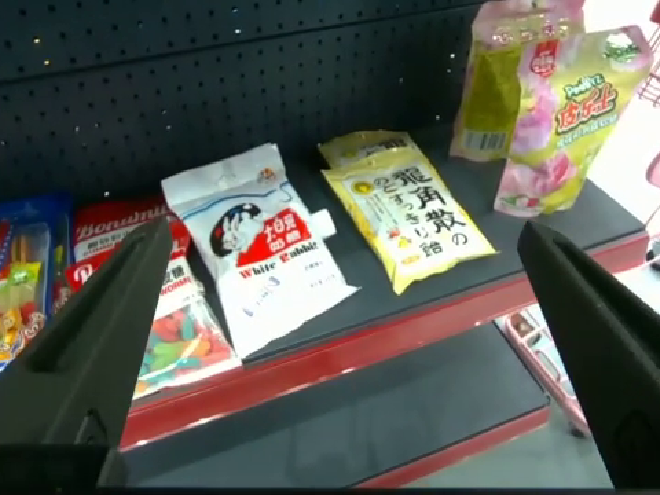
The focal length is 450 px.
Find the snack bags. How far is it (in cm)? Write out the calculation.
Location: (274, 261)
Edges: (206, 269), (326, 214)
Apparent span = √((326 - 206)² + (269 - 214)²) = 132 px
True span ≈ 14.5 cm
Distance = focal length · true span / apparent span = 450 · 14.5 / 132 = 49.4 cm
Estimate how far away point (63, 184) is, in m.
0.54
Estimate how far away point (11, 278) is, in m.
0.45
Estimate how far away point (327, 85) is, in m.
0.57
